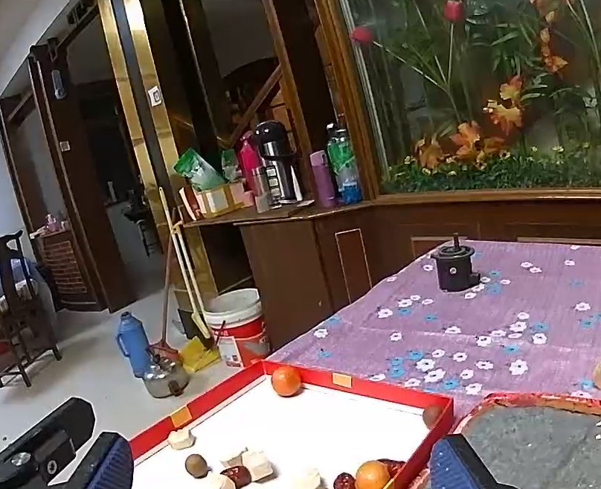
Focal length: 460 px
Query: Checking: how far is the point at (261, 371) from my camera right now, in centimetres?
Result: Maybe 55.4 centimetres.
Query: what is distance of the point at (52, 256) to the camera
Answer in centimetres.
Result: Estimated at 413.8 centimetres.
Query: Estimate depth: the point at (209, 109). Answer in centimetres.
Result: Maybe 240.6 centimetres.
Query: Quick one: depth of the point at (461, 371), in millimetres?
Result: 484 millimetres from the camera.
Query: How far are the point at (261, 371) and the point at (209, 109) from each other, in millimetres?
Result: I get 2109 millimetres.
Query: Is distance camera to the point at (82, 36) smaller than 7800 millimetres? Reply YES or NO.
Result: YES
